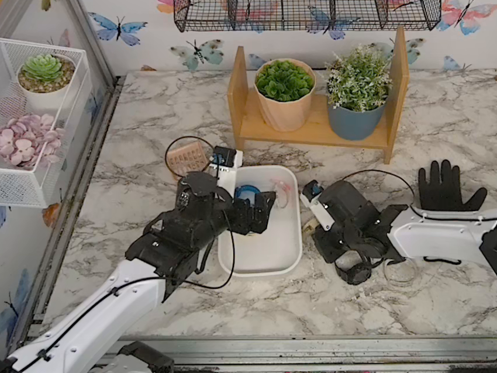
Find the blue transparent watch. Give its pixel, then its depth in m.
(243, 192), 0.992 m
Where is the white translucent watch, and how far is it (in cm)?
(399, 274), 89.0 cm
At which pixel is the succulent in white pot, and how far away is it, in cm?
(44, 78), 72.2 cm
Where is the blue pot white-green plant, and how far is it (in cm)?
(359, 77), 89.5 cm
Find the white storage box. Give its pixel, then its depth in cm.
(276, 251), 94.2 cm
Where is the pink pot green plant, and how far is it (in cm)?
(284, 87), 94.6 cm
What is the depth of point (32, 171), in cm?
61.2
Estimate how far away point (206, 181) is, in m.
0.650
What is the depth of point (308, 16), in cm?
111.5
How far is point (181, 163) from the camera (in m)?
1.048
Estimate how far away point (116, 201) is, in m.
0.992
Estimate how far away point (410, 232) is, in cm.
62.8
